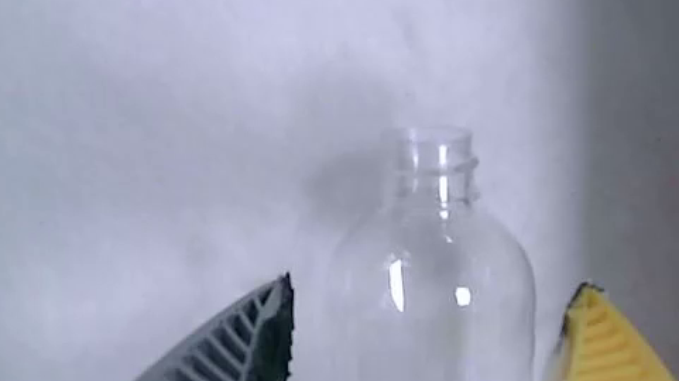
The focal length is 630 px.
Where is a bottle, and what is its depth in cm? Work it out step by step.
Pixel: (431, 282)
Edge pixels: (335, 332), (531, 332)
Span in pixels = 531 - 335 = 196 px
Actual span ~ 4.8 cm
Distance = focal length * actual span / span in pixels = 630 * 4.8 / 196 = 15.4 cm
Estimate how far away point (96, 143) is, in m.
0.145
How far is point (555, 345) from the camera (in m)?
0.155
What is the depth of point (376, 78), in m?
0.139
